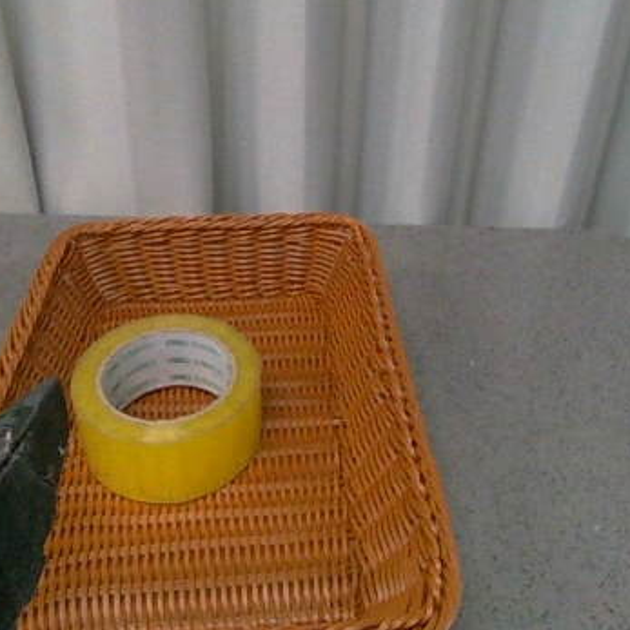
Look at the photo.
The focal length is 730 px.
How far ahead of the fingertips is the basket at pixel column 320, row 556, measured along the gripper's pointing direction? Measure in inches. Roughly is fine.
7
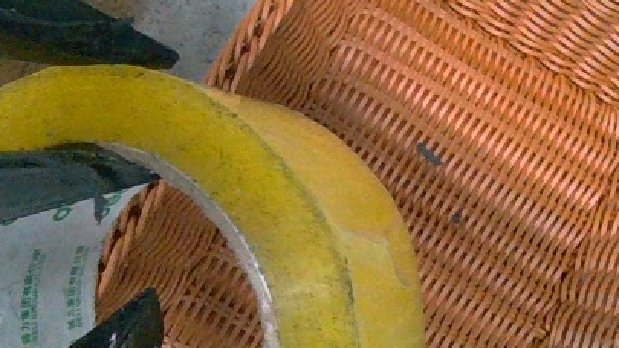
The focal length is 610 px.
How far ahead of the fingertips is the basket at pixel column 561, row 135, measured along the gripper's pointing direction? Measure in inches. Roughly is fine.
9
